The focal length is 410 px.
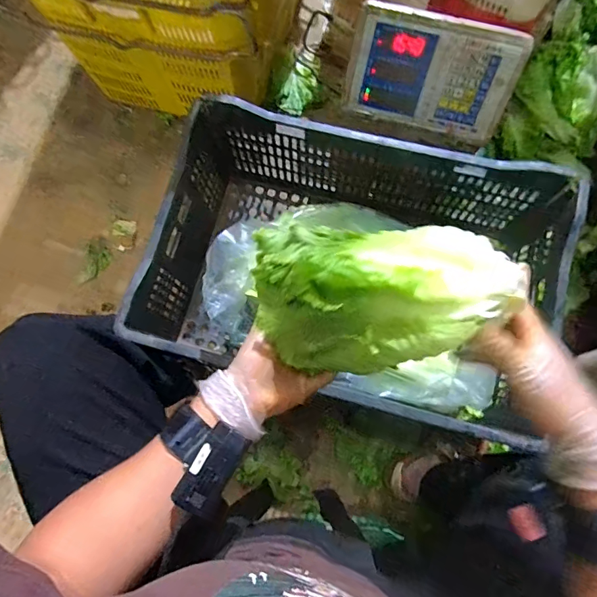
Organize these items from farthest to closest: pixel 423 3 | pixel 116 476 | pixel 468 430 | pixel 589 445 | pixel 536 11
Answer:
pixel 423 3, pixel 536 11, pixel 468 430, pixel 116 476, pixel 589 445

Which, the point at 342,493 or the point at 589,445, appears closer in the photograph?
the point at 589,445

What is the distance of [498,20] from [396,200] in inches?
14.33

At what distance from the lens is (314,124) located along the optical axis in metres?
0.642

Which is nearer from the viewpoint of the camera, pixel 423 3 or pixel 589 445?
pixel 589 445

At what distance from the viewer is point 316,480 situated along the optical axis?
32.16 inches

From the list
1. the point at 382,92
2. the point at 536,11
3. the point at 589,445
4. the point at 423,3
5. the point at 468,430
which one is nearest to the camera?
the point at 589,445

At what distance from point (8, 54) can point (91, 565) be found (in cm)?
137.3

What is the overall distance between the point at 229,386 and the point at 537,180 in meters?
0.552

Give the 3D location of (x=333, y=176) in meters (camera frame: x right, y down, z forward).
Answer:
(0.063, -0.222, 0.750)

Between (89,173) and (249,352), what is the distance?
856mm

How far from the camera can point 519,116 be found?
86.8 cm

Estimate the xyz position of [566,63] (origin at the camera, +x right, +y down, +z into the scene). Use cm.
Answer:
(55.2, -48.4, 84.8)

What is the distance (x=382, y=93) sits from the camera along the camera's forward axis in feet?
2.084

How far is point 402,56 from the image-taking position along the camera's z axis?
59.8 centimetres

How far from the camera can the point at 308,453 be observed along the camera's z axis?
32.76 inches

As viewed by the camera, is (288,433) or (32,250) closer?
(288,433)

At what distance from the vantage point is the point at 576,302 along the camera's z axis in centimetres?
84.2

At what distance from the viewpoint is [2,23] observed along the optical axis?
1.104 meters

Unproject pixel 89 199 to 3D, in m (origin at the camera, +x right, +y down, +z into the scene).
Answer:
(-0.506, -0.240, 0.998)

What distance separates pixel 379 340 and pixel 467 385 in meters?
0.322

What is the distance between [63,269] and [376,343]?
0.916 m

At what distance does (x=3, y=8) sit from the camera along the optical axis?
42.82 inches
